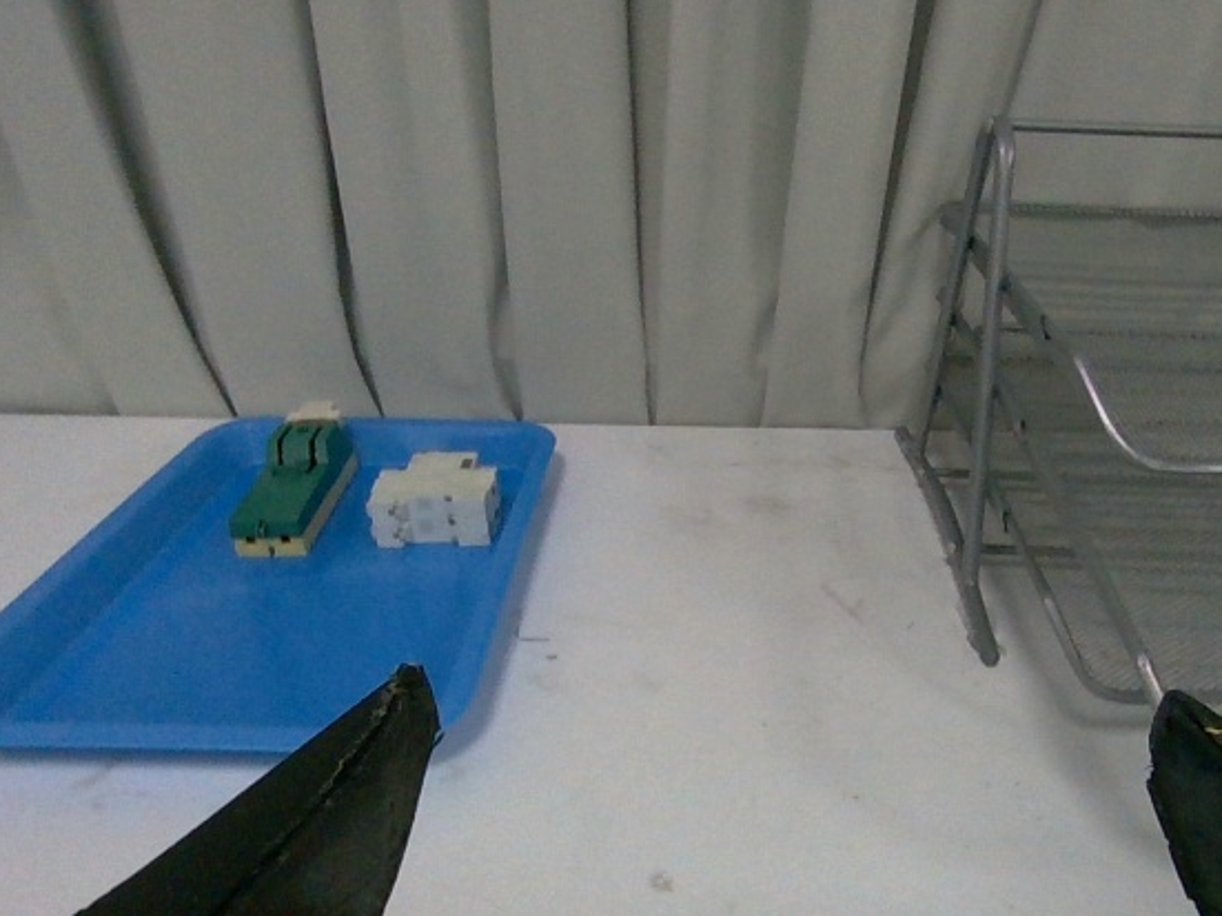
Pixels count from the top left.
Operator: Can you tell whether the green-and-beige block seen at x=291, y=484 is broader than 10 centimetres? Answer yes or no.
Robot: no
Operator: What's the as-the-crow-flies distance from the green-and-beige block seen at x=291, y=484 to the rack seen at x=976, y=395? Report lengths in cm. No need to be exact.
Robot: roughly 44 centimetres
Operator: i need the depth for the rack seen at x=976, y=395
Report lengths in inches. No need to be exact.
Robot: roughly 20 inches
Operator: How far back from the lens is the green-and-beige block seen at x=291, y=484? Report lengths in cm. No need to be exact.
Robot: roughly 59 centimetres
